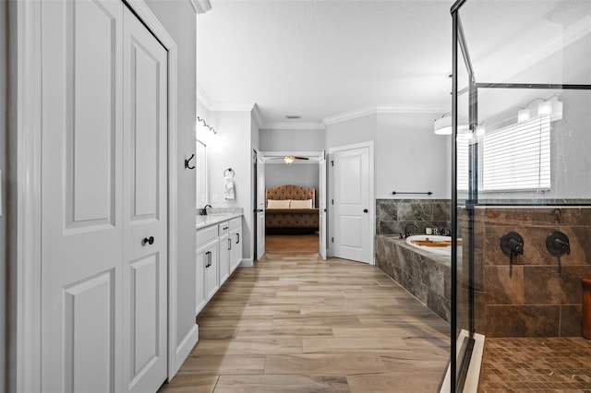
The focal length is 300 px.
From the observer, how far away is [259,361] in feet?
6.24

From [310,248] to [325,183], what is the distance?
1604 mm

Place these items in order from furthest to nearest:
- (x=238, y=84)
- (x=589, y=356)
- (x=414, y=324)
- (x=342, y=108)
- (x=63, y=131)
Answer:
1. (x=342, y=108)
2. (x=238, y=84)
3. (x=414, y=324)
4. (x=589, y=356)
5. (x=63, y=131)

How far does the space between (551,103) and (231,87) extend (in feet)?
10.8

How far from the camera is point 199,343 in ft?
6.94

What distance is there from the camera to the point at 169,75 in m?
1.69

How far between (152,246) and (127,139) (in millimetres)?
543

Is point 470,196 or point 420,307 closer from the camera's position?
point 470,196

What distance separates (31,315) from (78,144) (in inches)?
21.0

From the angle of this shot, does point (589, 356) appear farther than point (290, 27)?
No

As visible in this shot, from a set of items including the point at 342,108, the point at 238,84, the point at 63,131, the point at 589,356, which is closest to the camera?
the point at 63,131

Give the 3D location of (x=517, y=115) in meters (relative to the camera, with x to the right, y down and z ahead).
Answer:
(1.19, -0.43, 1.60)

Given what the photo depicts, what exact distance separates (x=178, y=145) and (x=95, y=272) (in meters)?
0.93

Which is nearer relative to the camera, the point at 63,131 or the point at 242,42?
the point at 63,131

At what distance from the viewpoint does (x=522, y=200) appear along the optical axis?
154 centimetres

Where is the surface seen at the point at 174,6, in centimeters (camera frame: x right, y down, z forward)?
(-71, -112, 177)

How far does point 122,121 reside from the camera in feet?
4.09

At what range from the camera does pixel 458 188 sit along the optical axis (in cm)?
161

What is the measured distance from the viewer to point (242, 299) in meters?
3.04

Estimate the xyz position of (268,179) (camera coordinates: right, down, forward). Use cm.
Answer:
(-91, -57, 998)

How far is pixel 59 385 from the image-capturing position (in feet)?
3.04

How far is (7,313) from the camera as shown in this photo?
2.60ft

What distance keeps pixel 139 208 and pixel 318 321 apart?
68.3 inches
